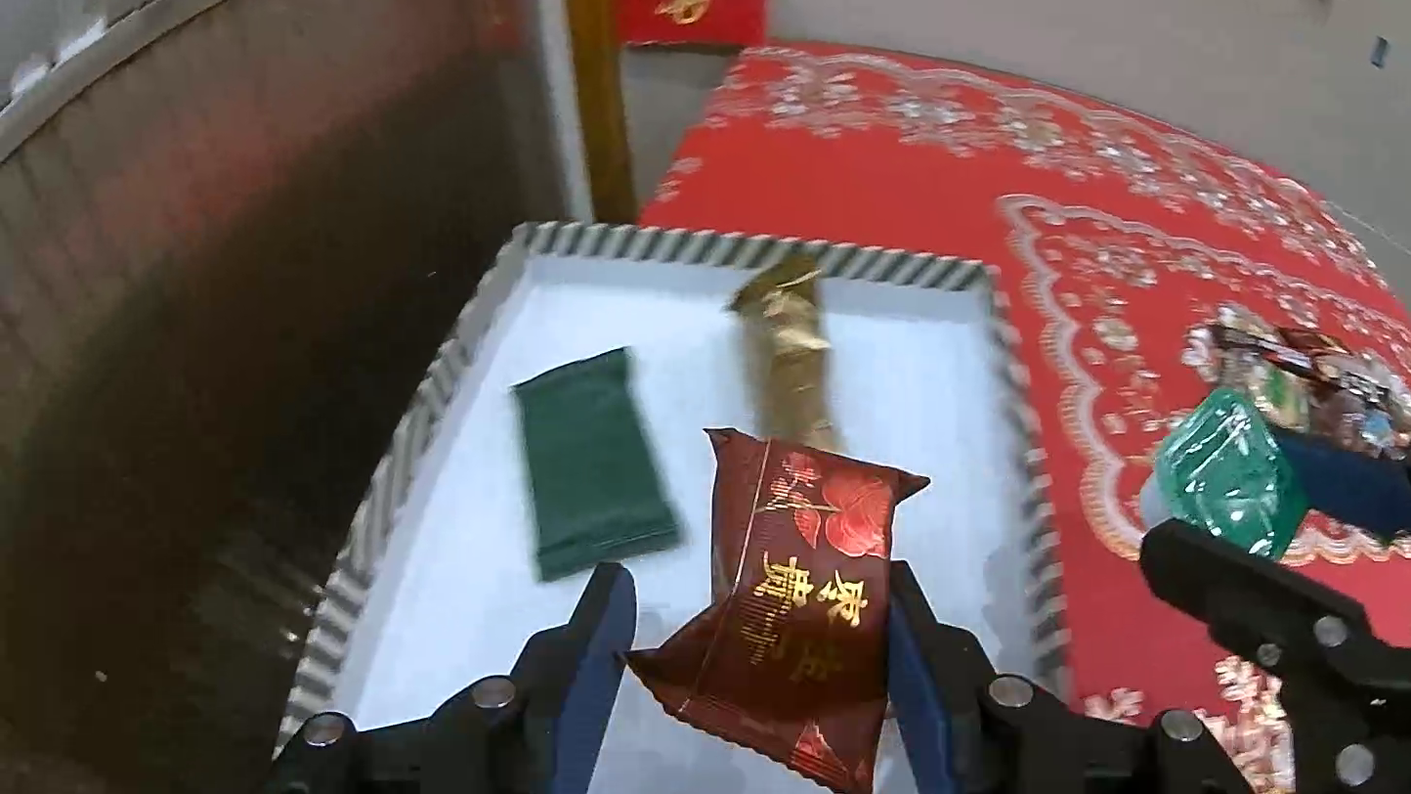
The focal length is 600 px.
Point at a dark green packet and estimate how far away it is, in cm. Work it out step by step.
Position in the image: (597, 496)
Edges: (530, 479), (647, 447)
Size in the image = √((647 - 530)² + (479 - 447)²) = 121 px
True size ≈ 4.6 cm
Depth = focal length × true size / size in the image = 600 × 4.6 / 121 = 22.8 cm
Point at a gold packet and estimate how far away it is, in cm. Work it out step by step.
Position in the image: (782, 315)
Edges: (746, 362), (828, 349)
Size in the image = √((828 - 746)² + (362 - 349)²) = 83 px
True size ≈ 3.2 cm
Depth = focal length × true size / size in the image = 600 × 3.2 / 83 = 23.1 cm
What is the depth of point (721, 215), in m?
0.342
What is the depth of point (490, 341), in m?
0.250
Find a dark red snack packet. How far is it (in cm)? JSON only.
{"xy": [782, 668], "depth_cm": 9.9}
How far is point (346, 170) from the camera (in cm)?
32.1
